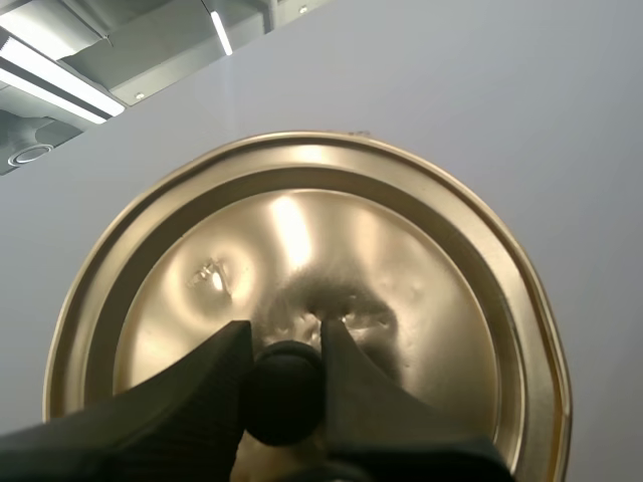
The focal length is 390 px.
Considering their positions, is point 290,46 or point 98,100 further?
point 98,100

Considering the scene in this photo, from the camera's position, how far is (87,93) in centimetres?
268.8

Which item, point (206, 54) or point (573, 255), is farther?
point (206, 54)

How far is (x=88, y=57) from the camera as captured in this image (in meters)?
2.63

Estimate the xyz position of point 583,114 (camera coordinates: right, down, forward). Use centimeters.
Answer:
(25.7, -12.7, 39.1)

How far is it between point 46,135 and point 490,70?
4076mm

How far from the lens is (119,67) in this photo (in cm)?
293.2

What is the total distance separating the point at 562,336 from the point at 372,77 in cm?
33.3

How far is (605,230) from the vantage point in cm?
40.7

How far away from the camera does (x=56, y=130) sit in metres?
3.42

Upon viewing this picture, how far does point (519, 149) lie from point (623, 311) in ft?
0.70

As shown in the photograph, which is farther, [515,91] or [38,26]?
[38,26]

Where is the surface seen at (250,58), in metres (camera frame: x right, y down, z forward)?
(-0.075, -0.176, 0.376)

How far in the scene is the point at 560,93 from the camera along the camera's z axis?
38.7cm

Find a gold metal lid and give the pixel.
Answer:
(302,231)

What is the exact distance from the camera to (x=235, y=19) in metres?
2.74

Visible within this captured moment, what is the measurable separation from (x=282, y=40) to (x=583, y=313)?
42.1 centimetres

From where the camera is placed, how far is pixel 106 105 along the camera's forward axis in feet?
9.69
